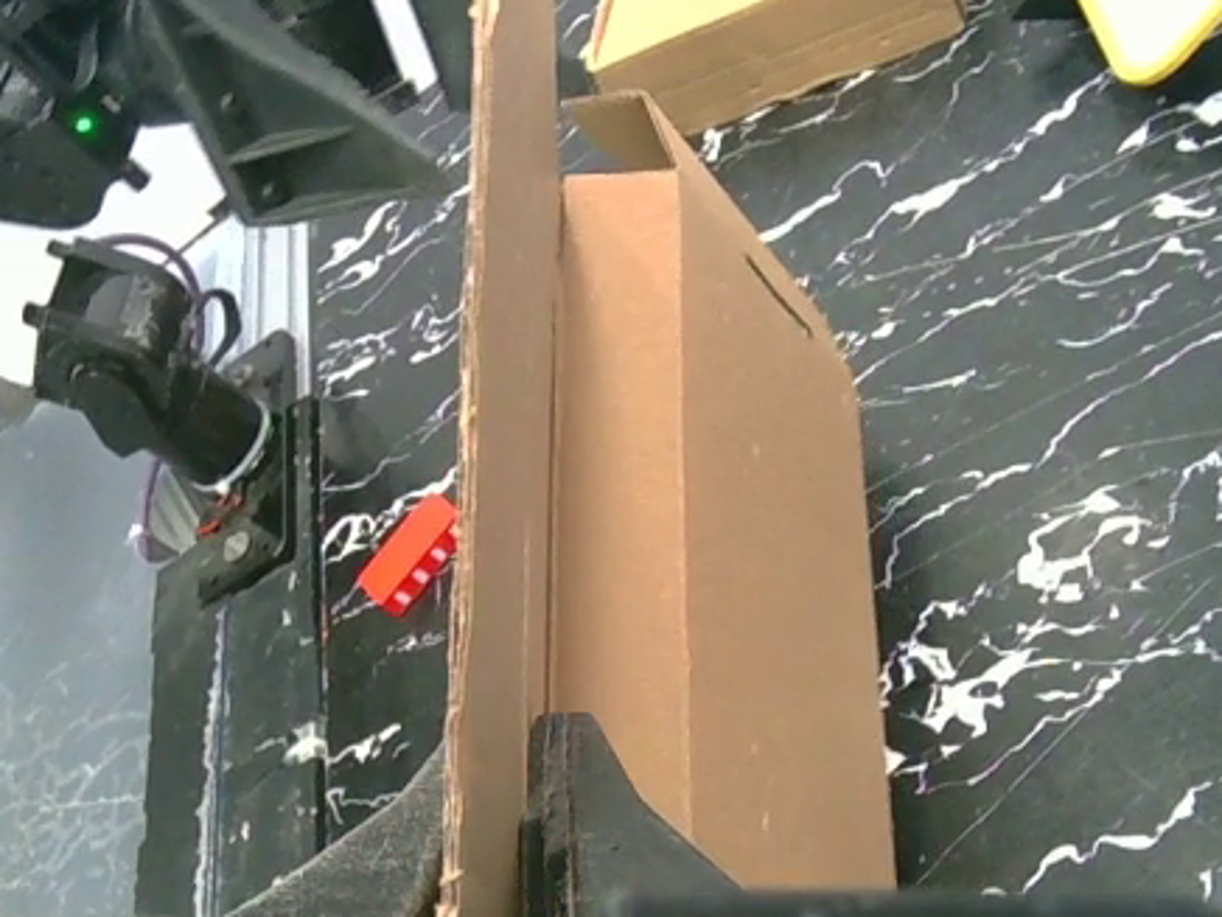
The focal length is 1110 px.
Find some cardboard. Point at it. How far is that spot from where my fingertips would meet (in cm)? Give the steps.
Where the fingertips would meet: pixel (524, 734), depth ~ 14.9 cm
Cardboard: pixel (724, 23), depth ~ 52.5 cm
Forward = object depth - fingertip depth = 52.5 - 14.9 = 37.6 cm
Right of the fingertips ~ 7.5 cm
Down from the fingertips ~ -29.8 cm
Straight-line distance = sqrt(forward**2 + right**2 + down**2) = sqrt(37.6**2 + 7.5**2 + (-29.8)**2) = 48.6 cm
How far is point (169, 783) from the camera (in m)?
0.573
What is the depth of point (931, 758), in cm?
35.5
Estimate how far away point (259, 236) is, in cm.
82.1
